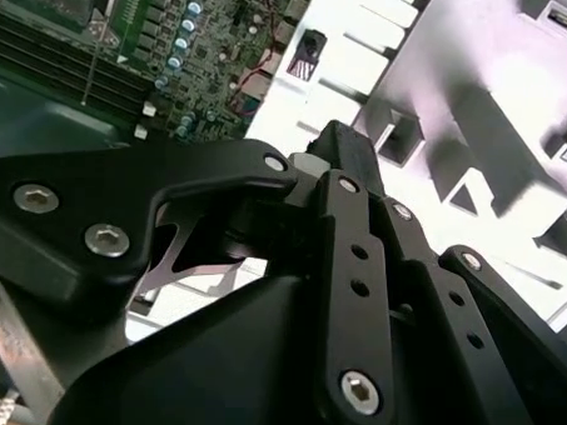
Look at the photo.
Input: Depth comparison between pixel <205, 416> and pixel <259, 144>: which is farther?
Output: pixel <259, 144>
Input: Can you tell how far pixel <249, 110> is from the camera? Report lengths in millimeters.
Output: 364 millimeters
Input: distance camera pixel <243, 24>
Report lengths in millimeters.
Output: 328 millimeters
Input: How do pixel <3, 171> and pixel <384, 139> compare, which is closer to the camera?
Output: pixel <3, 171>
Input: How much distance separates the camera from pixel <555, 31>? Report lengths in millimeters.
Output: 325 millimeters
